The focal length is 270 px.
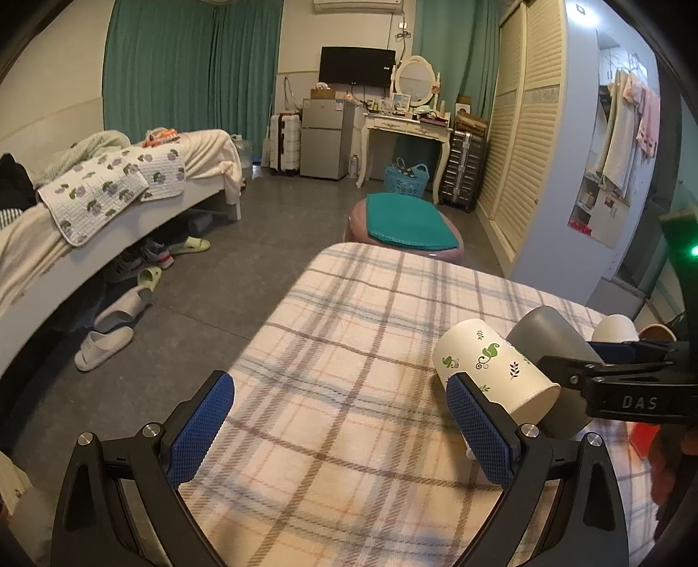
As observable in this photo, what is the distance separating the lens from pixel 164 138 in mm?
942

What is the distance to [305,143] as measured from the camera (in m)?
2.23

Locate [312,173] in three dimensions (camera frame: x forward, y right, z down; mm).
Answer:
(2434, -266, -1230)

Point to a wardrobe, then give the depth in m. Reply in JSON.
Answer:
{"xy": [524, 131], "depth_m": 1.139}

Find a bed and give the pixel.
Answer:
[109, 192]

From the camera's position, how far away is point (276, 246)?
53.47 inches

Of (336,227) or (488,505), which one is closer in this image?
(488,505)

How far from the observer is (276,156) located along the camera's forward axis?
2.40 meters

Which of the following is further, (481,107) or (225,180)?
(481,107)

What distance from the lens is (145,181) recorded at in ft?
2.45

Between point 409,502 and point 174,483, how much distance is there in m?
0.13

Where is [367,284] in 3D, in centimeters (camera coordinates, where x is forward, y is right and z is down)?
(28.3, 3.0, -1.5)

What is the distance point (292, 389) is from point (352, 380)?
44 millimetres

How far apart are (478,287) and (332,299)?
18.2 cm

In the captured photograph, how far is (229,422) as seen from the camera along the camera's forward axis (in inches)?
6.06

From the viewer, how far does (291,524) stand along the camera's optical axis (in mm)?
108

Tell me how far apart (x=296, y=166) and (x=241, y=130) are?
1.13 meters

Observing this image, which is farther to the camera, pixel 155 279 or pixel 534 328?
pixel 155 279

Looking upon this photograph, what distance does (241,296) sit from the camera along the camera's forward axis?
1.02 m
